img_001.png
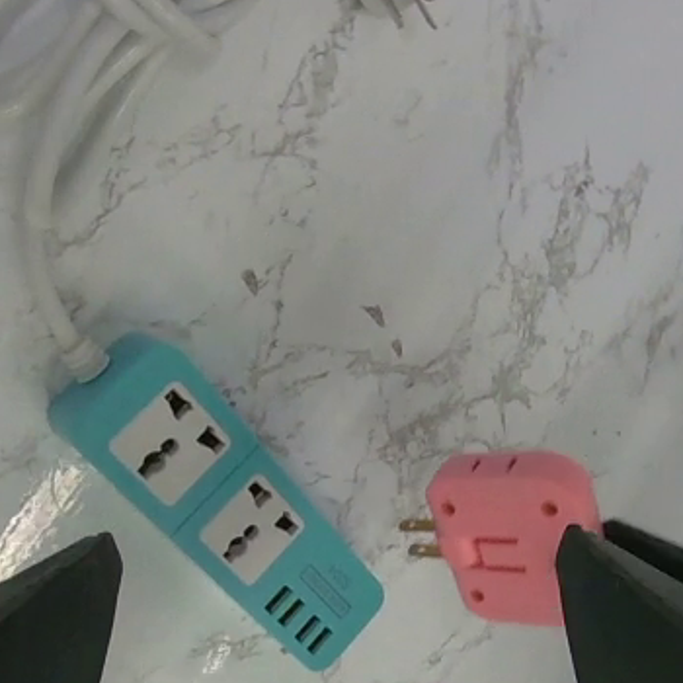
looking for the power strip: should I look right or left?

left

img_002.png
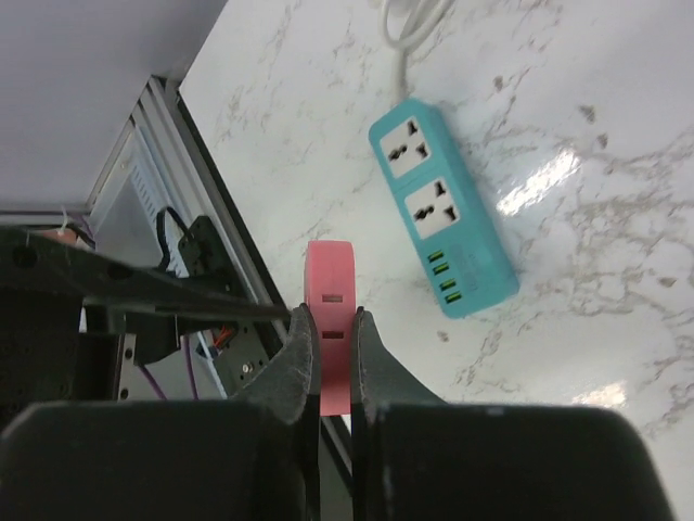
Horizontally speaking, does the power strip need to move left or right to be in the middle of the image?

left

